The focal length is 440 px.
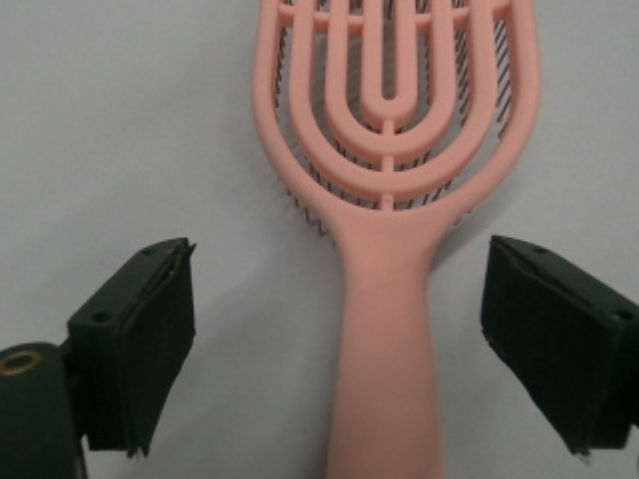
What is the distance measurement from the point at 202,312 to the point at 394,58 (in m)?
0.09

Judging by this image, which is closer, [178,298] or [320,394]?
[178,298]

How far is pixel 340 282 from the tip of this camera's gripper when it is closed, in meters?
0.02

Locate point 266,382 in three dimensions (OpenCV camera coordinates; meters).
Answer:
(-0.015, 0.040, 0.121)

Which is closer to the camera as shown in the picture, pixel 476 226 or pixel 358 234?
pixel 358 234

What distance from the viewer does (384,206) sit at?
112 millimetres

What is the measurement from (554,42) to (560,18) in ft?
0.04

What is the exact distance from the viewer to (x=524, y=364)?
87mm

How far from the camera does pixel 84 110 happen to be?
14.7cm

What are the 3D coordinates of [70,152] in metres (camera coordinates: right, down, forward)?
(-0.084, -0.029, 0.141)

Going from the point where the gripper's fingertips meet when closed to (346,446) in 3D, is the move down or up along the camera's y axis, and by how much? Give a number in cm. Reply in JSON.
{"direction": "down", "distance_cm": 3.7}

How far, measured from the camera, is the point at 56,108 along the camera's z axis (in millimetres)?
146

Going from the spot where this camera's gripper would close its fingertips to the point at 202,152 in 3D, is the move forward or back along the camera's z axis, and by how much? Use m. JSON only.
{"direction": "forward", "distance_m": 0.030}

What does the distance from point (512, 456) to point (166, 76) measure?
0.530 ft

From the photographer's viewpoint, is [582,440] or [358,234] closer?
[582,440]

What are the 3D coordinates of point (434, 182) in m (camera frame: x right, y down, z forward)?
(0.029, -0.014, 0.112)

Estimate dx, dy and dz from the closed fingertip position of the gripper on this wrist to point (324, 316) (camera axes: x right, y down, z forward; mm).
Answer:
(-1, 15, 14)

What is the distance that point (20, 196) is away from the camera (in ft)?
0.44

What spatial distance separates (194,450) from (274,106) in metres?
0.10

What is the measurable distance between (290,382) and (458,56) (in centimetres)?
10.3

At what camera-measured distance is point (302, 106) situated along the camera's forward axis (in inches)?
4.52

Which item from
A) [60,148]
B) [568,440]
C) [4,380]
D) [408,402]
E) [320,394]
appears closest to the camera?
[4,380]

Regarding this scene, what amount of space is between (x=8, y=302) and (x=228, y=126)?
88mm

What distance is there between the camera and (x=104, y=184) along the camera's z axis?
0.14 meters

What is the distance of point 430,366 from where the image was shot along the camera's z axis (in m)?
0.10

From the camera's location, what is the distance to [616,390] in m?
0.07

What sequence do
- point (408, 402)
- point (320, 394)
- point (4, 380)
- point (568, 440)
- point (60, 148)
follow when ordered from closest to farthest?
point (4, 380) < point (568, 440) < point (408, 402) < point (320, 394) < point (60, 148)
